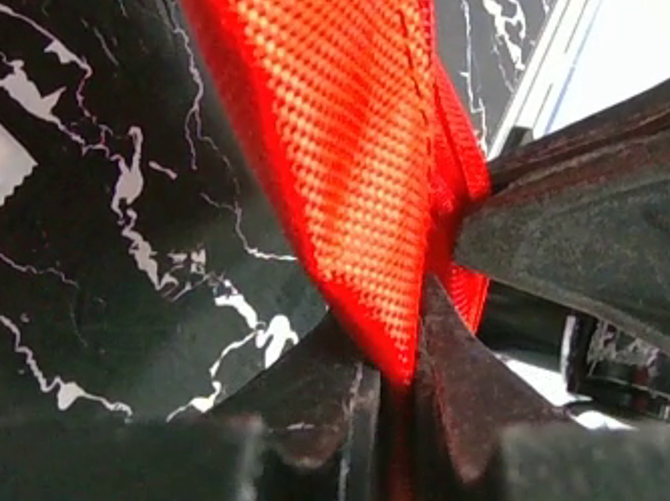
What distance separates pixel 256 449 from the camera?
3.6 cm

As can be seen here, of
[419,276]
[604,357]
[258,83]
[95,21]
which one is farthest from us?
[604,357]

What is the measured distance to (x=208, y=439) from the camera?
0.113 ft

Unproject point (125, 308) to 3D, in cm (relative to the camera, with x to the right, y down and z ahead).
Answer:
(-5.7, 1.5, 22.5)

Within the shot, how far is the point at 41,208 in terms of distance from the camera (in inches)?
7.59

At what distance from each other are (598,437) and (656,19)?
637 mm

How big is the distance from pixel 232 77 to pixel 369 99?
1.7 centimetres

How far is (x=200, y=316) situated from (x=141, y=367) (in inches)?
0.99

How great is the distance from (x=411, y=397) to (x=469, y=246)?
5.3cm

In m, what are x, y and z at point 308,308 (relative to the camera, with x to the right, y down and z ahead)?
(-0.009, 0.022, 0.307)

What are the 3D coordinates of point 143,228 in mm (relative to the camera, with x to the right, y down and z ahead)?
(-52, -7, 223)

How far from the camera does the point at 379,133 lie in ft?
0.28

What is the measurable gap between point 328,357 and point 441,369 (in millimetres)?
14

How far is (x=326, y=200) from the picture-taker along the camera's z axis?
0.08 m

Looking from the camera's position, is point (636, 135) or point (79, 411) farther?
point (79, 411)

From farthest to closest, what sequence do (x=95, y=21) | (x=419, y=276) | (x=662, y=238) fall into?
1. (x=95, y=21)
2. (x=662, y=238)
3. (x=419, y=276)

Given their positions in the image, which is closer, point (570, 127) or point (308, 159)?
point (308, 159)

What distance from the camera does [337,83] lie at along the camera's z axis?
7.7 centimetres

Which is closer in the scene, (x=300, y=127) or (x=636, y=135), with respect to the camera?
(x=300, y=127)

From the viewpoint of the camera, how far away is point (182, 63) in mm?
219

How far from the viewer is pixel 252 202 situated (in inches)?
10.29

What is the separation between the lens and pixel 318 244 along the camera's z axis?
0.263 feet

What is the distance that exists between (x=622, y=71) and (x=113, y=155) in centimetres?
55.4
